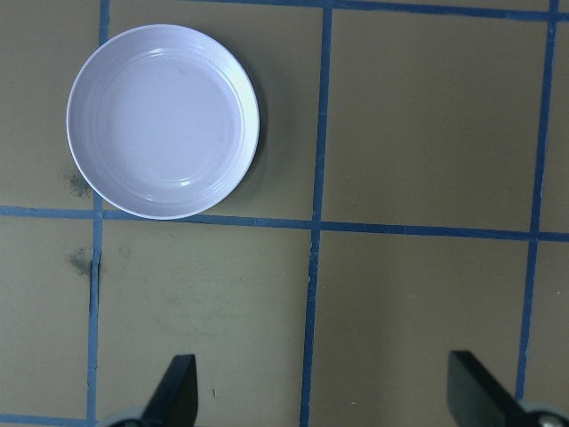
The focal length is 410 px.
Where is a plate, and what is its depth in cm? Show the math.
Pixel: (163, 110)
Endpoints: (162, 24), (162, 218)
Size in pixels = 218 - 24 = 194 px
Actual size ≈ 19.8 cm
Distance = focal length * actual size / size in pixels = 410 * 19.8 / 194 = 41.8 cm
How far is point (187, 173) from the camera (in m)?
0.448
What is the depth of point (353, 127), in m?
0.447
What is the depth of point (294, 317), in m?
0.456
